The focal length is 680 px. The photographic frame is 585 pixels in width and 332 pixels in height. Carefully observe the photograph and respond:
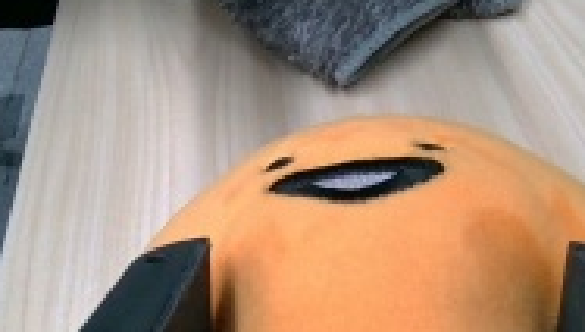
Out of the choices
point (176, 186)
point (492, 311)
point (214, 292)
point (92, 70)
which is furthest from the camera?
point (92, 70)

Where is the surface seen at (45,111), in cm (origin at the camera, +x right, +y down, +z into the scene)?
(-10.4, -2.2, 29.6)

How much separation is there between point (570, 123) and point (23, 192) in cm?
20.3

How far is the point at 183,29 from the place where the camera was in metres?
0.323

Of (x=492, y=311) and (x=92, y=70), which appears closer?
(x=492, y=311)

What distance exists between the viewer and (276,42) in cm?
28.3

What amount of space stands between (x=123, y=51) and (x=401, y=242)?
0.241 meters

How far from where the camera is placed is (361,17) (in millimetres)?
271

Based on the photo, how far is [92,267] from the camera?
0.747 feet

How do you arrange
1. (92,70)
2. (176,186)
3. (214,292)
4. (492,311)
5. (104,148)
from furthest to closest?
(92,70), (104,148), (176,186), (214,292), (492,311)

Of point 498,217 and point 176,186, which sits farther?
point 176,186

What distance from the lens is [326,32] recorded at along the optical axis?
271mm

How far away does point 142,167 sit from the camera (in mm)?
260

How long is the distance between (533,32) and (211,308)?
220 mm

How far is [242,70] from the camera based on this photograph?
0.293 m

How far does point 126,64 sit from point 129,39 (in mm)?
20

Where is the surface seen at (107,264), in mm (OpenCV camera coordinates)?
(-61, 33, 228)

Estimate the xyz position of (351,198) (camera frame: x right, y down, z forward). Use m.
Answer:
(0.011, 0.006, 0.121)

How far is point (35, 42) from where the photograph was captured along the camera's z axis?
1.654m

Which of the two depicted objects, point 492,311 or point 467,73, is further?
point 467,73

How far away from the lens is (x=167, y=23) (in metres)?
0.329

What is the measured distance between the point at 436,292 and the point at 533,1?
231 millimetres

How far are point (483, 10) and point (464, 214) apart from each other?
0.195 m
